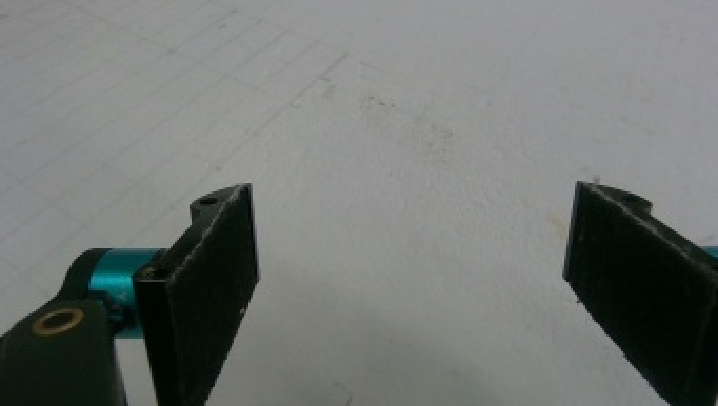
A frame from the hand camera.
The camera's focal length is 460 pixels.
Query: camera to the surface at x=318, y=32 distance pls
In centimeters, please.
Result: about 24.8 cm
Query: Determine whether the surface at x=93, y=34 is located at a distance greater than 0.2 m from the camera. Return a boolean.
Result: true
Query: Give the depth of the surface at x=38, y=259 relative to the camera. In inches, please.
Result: about 6.3 in
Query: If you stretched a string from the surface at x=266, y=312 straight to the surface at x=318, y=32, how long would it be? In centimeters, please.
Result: about 16.3 cm
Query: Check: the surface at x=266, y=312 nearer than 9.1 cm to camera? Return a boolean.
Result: false
